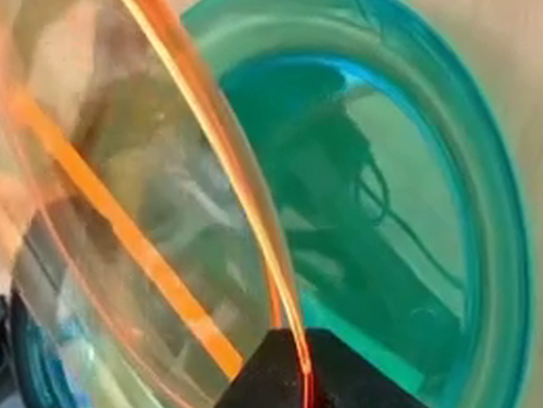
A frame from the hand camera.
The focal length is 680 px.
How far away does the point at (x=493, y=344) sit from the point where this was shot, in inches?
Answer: Approximately 5.6 inches.
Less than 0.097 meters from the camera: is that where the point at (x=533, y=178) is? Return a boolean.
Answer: false
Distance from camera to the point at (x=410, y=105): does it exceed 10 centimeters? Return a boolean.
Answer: true
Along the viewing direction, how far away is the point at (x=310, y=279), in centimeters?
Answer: 17.9 centimeters, roughly.
